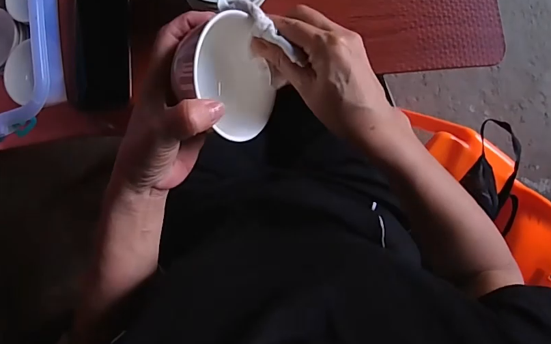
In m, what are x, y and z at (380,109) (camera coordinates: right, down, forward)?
(0.081, -0.048, 0.316)

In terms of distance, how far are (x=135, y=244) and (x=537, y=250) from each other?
738mm

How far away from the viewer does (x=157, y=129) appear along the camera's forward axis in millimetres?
271

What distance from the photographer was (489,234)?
362 mm

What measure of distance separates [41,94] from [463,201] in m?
0.458

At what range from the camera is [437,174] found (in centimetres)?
34.1

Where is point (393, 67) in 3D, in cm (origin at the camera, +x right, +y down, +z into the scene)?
(14.7, -12.6, 49.3)

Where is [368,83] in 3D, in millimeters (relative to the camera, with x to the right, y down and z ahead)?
(71, -67, 310)

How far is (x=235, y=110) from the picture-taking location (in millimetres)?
343

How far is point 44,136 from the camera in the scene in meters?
0.550

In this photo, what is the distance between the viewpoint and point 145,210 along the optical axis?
1.078ft

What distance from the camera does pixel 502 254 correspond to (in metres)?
0.364

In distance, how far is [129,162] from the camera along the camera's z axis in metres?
0.298

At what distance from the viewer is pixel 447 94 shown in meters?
1.020
